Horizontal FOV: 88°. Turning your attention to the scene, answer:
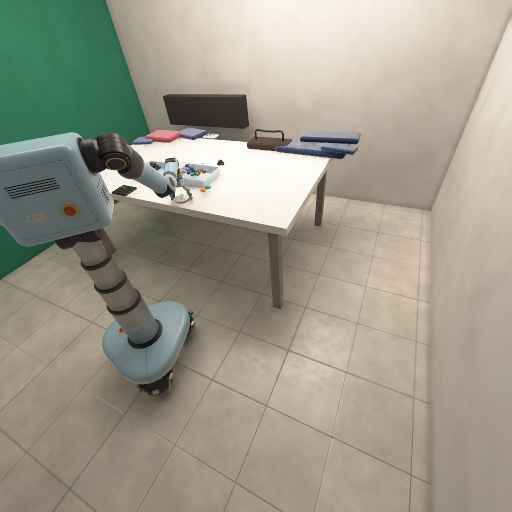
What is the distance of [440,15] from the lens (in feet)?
5.844

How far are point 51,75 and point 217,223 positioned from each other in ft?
6.469

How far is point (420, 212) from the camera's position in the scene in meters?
2.608

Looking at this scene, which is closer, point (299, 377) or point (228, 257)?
point (299, 377)

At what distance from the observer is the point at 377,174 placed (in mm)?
2606

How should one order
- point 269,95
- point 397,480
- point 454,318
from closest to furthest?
point 397,480
point 454,318
point 269,95

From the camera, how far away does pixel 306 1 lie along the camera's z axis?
202.3 cm

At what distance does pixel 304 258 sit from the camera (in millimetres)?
2268

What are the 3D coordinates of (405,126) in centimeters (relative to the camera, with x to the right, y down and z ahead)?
(126.9, -109.9, 225.9)

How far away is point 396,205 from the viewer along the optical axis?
8.923 feet

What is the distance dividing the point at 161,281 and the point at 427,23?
8.853 ft

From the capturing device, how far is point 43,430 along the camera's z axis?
1445 mm

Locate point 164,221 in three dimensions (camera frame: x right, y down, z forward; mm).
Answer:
(-993, -375, 2889)

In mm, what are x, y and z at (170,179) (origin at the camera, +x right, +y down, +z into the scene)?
(-407, -364, 1267)

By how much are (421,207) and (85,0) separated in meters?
3.770

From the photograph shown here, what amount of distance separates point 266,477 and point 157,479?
0.511 meters

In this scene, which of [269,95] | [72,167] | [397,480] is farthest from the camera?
[269,95]

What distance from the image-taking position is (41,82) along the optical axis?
92.43 inches

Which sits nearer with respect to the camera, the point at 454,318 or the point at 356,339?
the point at 454,318

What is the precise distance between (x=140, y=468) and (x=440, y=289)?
1.952m

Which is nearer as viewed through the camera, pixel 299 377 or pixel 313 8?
pixel 299 377

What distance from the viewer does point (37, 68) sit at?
7.548 ft

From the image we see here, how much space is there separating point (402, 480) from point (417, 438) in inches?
7.95
